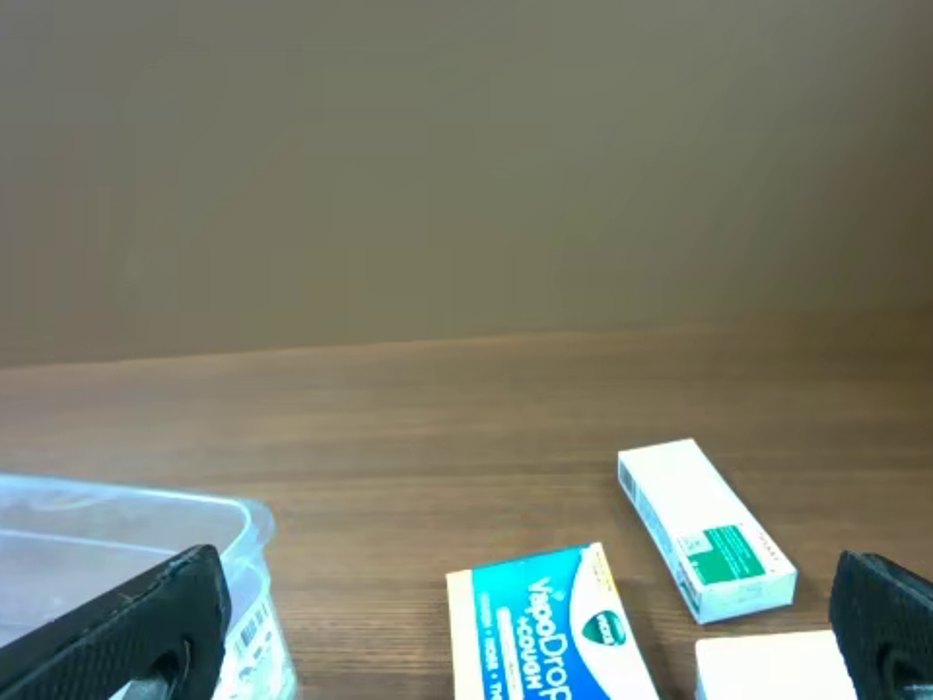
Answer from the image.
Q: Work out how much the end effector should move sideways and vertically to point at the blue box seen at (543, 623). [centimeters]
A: left: 0.2 cm, then down: 15.8 cm
